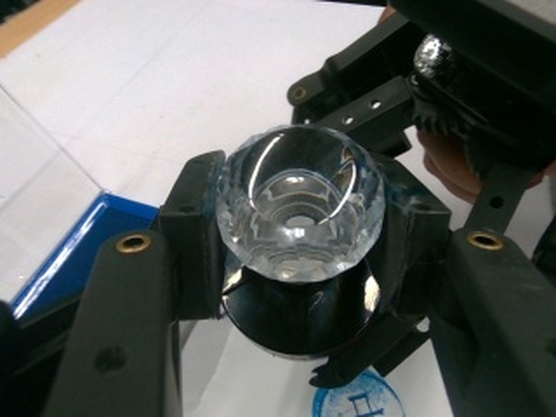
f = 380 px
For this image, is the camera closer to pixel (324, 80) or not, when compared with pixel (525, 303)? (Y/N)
N.
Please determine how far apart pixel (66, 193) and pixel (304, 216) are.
22.7 cm.
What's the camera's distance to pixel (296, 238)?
8.8 cm.
